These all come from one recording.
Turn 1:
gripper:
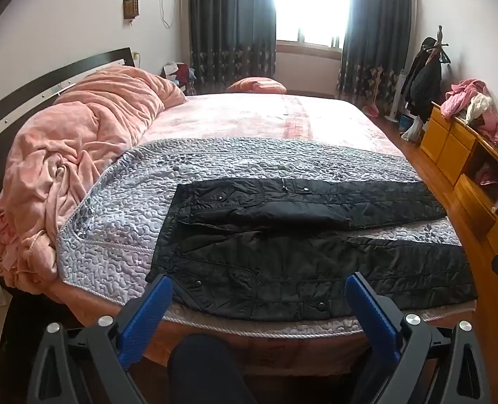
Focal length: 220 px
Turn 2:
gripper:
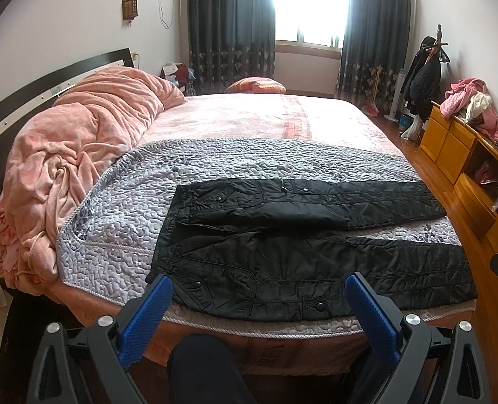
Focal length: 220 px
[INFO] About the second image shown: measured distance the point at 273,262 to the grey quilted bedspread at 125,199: 53.3 centimetres.
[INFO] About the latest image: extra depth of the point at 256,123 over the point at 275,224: 58.1 centimetres.
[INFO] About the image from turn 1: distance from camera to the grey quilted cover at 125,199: 64.9 centimetres.
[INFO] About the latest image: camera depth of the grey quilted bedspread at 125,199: 65.4 centimetres.
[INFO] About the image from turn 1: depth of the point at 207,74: 294.2 centimetres.
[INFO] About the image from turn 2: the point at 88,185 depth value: 59.5 centimetres.
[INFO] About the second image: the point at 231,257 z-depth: 48.5 centimetres.
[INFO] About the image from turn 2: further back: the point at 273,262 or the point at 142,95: The point at 142,95.
